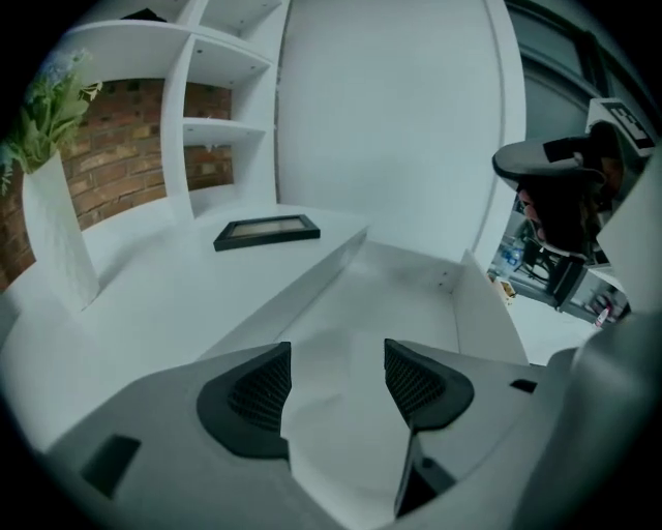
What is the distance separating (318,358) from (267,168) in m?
0.539

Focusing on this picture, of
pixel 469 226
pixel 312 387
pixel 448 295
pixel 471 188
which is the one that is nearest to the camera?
pixel 312 387

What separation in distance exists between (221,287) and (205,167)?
0.658m

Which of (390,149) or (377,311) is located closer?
(377,311)

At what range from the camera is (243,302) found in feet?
0.372

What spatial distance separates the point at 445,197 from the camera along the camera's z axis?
0.495 metres

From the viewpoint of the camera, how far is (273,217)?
0.282m

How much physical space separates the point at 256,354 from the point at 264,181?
54.5 cm

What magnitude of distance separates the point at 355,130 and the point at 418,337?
74.1 centimetres

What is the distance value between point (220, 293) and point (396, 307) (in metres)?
0.278

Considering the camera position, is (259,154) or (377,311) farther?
(259,154)

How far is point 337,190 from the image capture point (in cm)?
68.4

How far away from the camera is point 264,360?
62 mm

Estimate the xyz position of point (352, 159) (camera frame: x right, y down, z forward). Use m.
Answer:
(0.078, -0.450, 0.592)

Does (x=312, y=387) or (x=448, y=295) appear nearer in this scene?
(x=312, y=387)

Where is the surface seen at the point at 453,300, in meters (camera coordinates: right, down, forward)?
(0.266, 0.080, 0.294)

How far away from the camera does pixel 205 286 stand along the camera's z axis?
0.123 metres

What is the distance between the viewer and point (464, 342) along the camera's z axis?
0.189 meters

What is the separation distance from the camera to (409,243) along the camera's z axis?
0.639 m

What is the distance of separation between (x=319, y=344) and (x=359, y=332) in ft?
0.215

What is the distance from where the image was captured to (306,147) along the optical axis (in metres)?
0.646

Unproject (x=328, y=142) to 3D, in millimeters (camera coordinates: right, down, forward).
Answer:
(-25, -551, 595)

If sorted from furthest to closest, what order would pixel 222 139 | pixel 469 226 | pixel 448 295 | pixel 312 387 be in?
1. pixel 469 226
2. pixel 222 139
3. pixel 448 295
4. pixel 312 387
